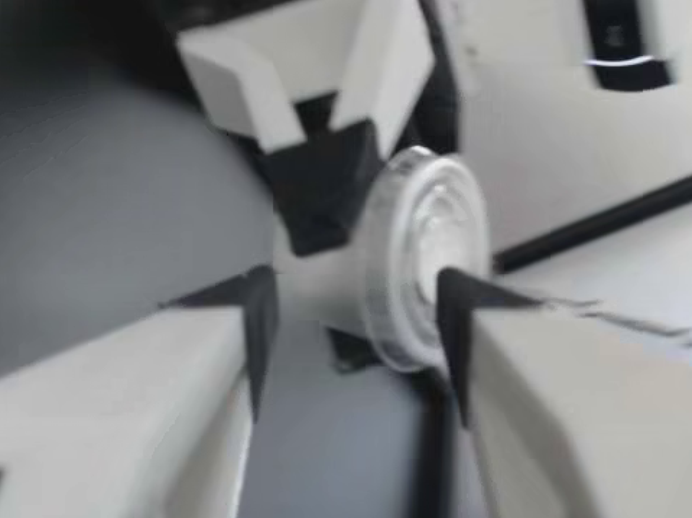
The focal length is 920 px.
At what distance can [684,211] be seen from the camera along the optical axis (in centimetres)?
76.3

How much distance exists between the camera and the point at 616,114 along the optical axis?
0.832 metres

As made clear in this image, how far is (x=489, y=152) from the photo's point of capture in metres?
0.873

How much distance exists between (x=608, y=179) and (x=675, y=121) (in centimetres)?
7.6

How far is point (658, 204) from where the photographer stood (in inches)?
30.16

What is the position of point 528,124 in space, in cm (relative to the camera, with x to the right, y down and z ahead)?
(17.1, -12.7, 86.5)

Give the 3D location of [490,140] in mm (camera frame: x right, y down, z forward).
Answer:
(138, -113, 876)

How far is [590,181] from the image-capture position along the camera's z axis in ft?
2.695

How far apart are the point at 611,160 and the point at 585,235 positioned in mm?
84

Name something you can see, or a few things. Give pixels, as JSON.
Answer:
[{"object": "lid", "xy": [422, 260]}]

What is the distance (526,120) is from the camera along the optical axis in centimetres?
86.7

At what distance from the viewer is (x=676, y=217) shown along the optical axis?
765 millimetres

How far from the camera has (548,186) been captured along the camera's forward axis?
83.7cm

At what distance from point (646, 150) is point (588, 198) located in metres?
0.065

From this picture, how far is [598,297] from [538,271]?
5.7cm
